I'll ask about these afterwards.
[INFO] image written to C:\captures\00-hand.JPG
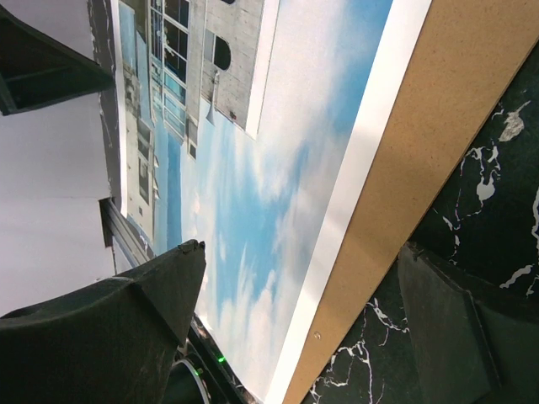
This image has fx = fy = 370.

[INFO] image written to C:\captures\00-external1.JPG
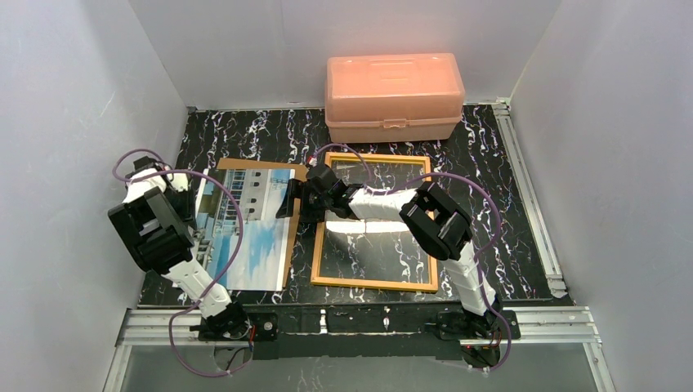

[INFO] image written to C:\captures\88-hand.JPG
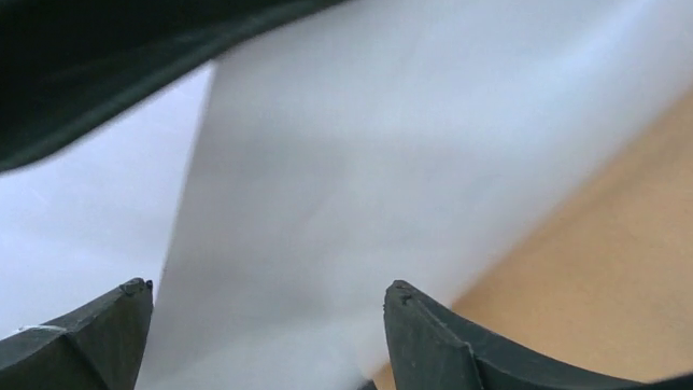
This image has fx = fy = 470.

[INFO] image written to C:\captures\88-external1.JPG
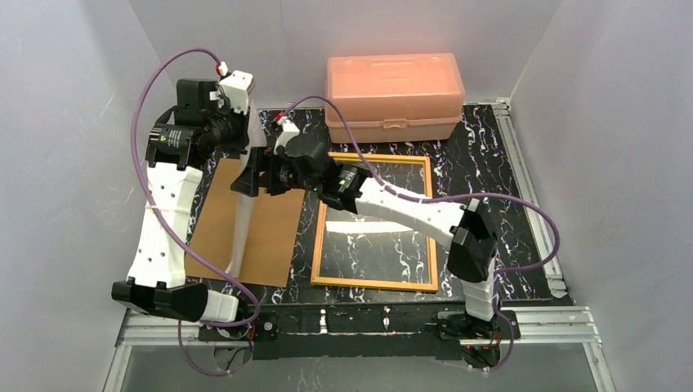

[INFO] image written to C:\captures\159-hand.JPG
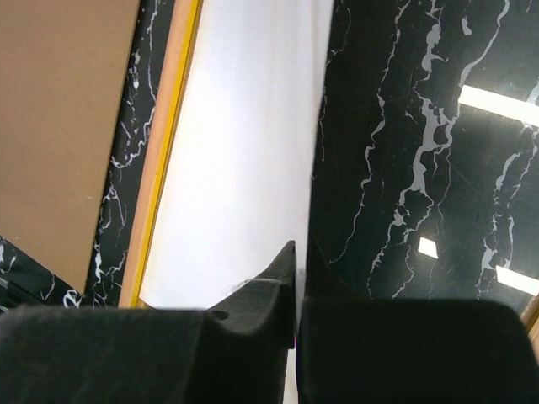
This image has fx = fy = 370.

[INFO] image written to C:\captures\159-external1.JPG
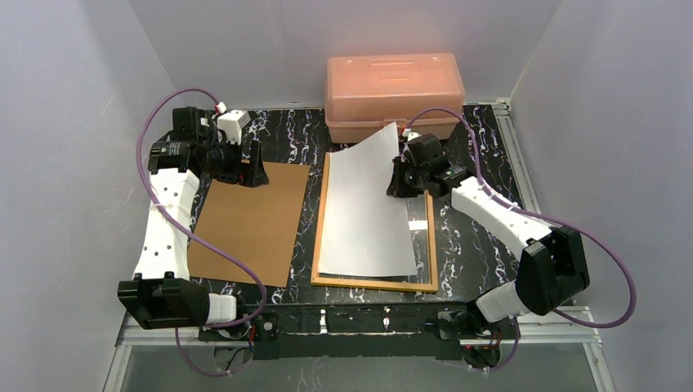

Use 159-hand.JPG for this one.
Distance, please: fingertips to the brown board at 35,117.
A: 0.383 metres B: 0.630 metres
A
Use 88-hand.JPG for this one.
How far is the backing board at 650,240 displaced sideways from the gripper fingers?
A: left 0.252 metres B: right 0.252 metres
B
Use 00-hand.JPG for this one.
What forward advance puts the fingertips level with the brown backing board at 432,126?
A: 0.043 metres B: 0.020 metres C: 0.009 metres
B
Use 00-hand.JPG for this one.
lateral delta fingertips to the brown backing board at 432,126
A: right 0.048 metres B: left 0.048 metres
A
